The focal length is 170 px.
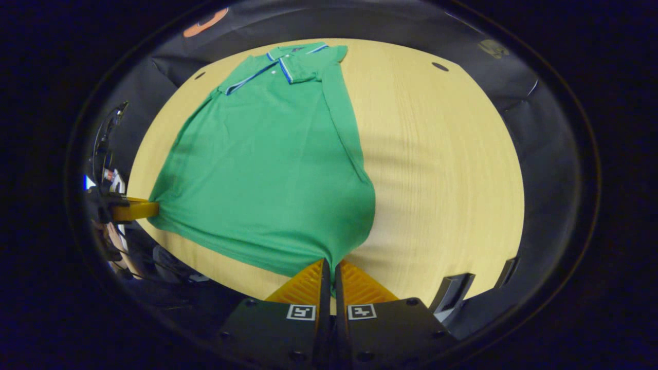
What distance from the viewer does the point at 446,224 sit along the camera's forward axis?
16.7 cm

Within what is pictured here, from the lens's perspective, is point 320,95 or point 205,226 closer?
point 205,226

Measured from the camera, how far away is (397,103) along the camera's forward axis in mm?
213

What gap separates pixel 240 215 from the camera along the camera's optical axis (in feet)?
0.596

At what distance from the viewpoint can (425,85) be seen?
227mm

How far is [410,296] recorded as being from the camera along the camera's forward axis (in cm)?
15.0

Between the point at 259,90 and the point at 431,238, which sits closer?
the point at 431,238

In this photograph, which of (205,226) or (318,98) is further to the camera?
(318,98)

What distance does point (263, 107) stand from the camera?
221mm

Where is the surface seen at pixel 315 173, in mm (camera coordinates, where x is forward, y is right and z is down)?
(189, -16, -21)

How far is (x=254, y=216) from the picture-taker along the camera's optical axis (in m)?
0.181

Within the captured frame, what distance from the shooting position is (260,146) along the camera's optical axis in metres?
0.202

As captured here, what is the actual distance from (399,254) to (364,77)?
1.079ft

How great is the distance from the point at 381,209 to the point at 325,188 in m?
0.069

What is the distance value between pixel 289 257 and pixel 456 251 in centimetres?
21.5

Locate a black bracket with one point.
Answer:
(453, 293)

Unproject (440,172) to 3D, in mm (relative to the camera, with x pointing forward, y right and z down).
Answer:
(182, 146, -26)

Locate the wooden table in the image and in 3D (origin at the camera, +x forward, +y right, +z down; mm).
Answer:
(442, 169), at (183, 152, -32)

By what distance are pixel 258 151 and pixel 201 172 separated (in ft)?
0.350

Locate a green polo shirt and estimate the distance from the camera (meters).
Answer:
(272,164), 0.195 meters
